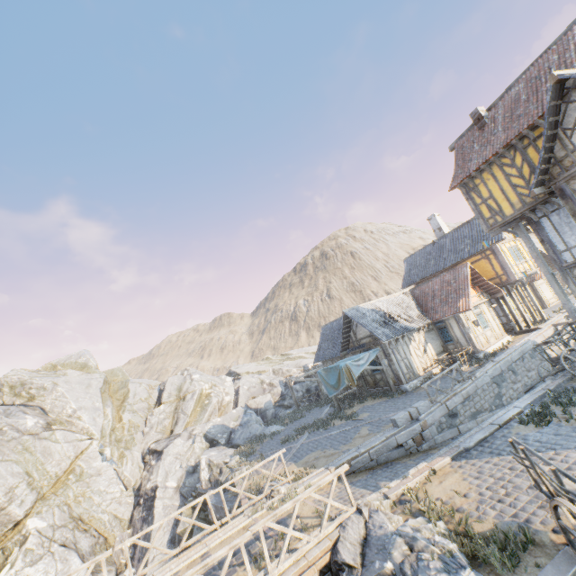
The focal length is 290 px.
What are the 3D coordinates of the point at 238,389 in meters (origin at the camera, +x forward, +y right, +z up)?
(29.58, -5.04, -10.40)

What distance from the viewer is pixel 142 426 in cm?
2491

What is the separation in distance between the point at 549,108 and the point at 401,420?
1295 centimetres

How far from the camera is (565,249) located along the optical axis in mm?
12883

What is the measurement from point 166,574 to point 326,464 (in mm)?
6416

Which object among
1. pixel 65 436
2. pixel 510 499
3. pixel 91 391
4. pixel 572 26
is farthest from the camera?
pixel 91 391

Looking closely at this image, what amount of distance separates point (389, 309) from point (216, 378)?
1866cm

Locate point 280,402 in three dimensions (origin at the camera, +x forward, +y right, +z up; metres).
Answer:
(28.20, -0.75, -11.24)

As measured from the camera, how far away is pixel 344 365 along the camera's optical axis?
1797 cm

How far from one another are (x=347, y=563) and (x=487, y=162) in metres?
16.8

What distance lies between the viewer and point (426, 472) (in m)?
8.45

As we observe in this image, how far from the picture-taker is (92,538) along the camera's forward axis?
56.7 ft

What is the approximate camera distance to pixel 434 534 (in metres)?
5.95

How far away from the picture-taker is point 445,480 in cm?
797

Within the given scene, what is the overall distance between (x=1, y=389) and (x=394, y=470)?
1143 inches

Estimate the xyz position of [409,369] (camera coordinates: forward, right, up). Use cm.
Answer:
(1939, 821, -548)

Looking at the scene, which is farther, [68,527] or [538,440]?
[68,527]

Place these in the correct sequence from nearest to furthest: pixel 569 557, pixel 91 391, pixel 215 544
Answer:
pixel 569 557
pixel 215 544
pixel 91 391

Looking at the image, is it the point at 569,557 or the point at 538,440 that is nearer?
the point at 569,557

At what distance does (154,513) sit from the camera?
59.8ft

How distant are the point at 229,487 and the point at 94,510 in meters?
14.8

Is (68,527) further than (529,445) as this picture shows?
Yes

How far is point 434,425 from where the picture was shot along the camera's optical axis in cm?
1312
